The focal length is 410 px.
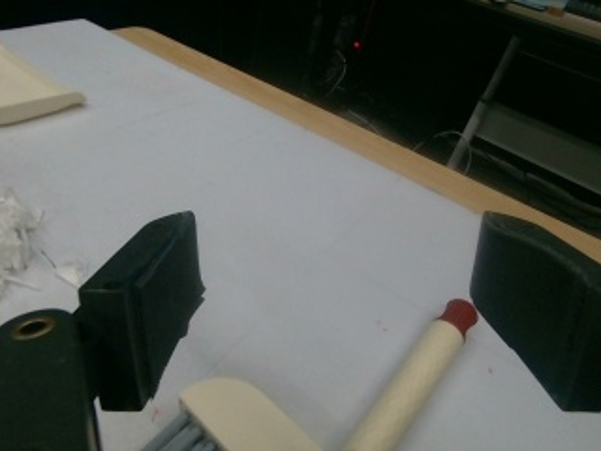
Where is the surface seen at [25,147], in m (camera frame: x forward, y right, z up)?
(0.344, -0.232, 0.066)

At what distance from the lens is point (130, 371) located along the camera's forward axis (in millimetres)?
69

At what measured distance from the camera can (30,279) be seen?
0.248m

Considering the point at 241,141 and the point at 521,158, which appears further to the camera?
the point at 521,158

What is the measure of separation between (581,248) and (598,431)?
8.54 inches

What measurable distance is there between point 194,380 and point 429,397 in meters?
0.135

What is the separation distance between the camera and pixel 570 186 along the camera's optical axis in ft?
5.309

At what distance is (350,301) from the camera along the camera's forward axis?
0.282 metres

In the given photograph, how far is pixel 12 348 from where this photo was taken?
0.059 m

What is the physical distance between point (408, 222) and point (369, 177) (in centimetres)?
6.9

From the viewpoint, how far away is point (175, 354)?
23.0cm

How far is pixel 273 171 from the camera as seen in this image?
0.383m

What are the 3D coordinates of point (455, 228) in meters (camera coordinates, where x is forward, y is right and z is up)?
(0.367, 0.140, -0.003)

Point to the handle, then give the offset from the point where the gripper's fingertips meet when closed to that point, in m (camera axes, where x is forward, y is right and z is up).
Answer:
(408, 386), offset (0.121, 0.052, -0.086)

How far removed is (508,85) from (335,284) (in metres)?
1.474

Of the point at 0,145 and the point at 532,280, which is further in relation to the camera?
the point at 0,145

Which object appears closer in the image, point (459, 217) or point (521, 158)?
point (459, 217)

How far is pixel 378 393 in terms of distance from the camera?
0.768ft
